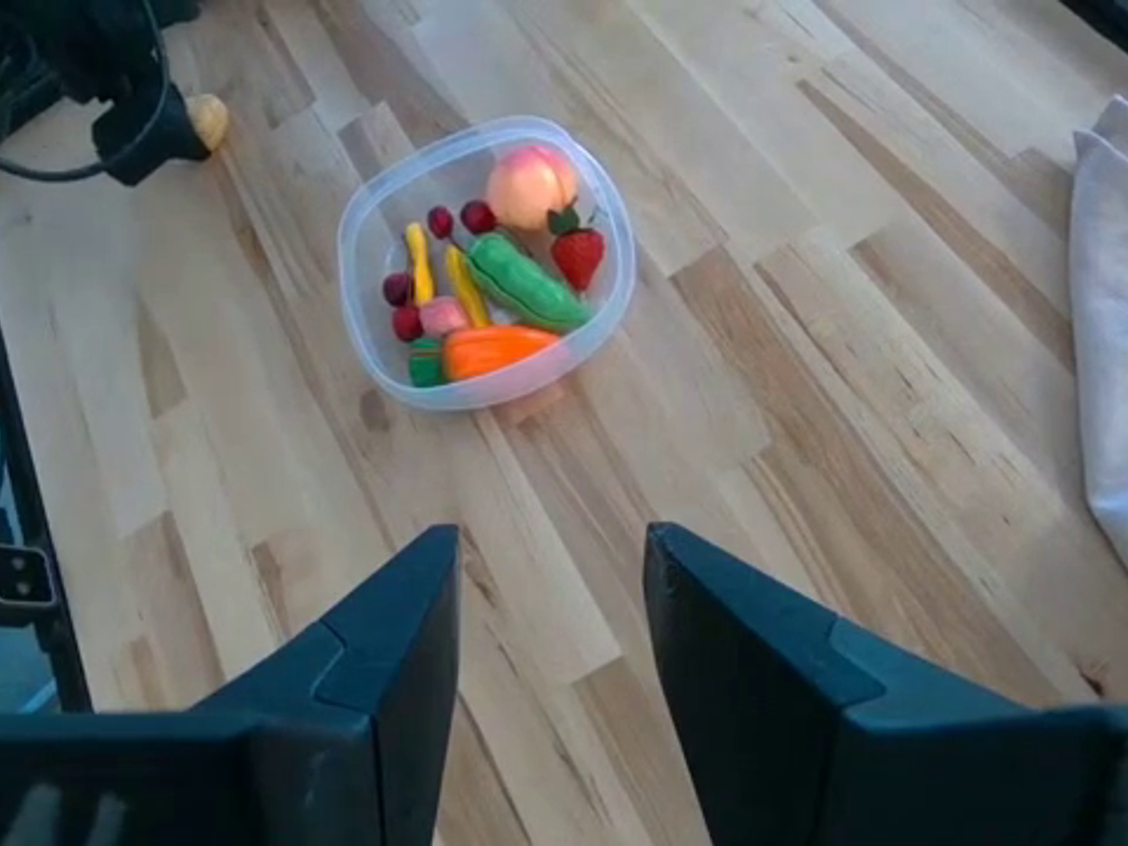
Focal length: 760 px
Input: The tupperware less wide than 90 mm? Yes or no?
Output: no
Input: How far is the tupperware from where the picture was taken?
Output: around 454 mm
